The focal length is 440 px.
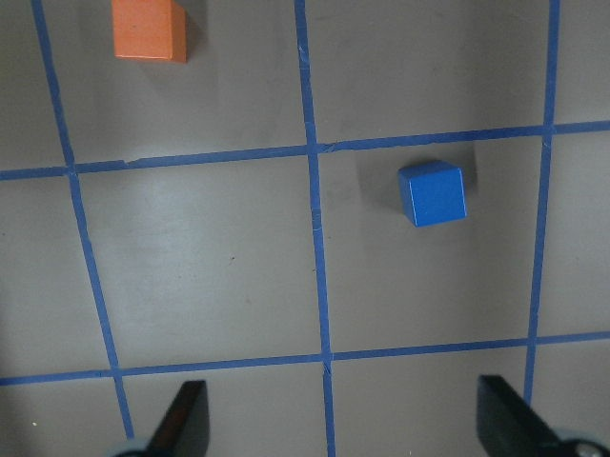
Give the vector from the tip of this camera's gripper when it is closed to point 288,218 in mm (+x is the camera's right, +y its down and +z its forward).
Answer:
(-31, -68, 306)

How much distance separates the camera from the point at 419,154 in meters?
0.449

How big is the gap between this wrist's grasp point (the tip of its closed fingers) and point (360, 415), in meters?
0.416

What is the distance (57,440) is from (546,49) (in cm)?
70.0

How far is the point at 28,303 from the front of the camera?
0.491m

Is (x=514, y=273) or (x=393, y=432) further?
(x=393, y=432)

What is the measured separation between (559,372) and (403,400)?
0.186m

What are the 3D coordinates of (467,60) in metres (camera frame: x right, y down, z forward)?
(0.154, -0.162, 0.425)

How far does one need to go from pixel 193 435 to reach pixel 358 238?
36.0cm

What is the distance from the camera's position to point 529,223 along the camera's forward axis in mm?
471

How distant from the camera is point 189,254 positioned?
1.563 ft

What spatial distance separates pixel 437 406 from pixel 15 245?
20.12 inches

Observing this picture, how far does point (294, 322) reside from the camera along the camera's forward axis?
0.501m

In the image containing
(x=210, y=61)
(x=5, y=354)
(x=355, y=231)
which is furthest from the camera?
(x=5, y=354)

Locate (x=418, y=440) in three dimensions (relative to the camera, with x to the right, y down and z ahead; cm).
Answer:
(13.8, 26.2, 54.8)

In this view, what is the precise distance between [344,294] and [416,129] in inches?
7.56

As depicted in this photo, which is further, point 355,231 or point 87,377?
point 87,377

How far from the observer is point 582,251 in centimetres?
48.1

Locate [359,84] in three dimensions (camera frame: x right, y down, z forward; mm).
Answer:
(51, -140, 430)

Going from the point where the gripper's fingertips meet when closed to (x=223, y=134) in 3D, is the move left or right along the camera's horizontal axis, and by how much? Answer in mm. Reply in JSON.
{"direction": "left", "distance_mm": 95}

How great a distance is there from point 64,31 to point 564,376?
2.146 ft

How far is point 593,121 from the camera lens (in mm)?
442

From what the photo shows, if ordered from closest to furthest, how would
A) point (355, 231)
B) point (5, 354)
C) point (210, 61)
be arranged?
point (210, 61), point (355, 231), point (5, 354)

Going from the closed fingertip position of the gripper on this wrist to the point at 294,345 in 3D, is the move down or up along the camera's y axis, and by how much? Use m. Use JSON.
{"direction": "down", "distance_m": 0.076}

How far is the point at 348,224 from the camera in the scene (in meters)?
0.469

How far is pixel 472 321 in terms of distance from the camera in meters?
0.503
